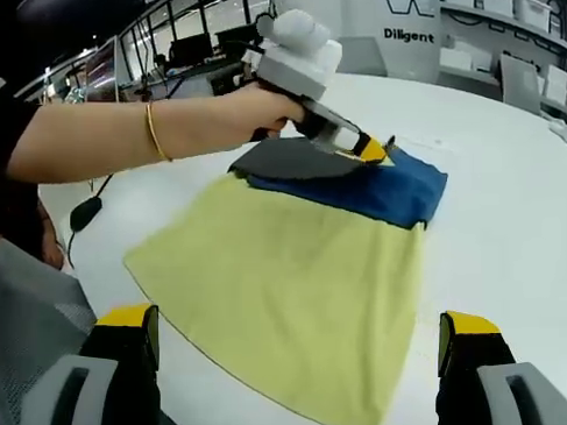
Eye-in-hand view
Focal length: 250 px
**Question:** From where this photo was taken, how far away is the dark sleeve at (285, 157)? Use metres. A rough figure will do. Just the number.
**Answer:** 0.44

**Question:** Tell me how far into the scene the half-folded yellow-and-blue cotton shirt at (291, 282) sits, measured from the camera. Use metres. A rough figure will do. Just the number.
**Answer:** 0.26

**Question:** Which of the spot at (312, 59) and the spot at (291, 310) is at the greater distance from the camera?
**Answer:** spot at (291, 310)

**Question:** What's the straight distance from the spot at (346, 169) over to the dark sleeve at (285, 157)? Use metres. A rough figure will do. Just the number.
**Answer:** 0.11

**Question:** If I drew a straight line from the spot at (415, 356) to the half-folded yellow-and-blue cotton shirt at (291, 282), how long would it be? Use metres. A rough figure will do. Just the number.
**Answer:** 0.15

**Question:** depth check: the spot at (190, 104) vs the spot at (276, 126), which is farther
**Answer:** spot at (276, 126)

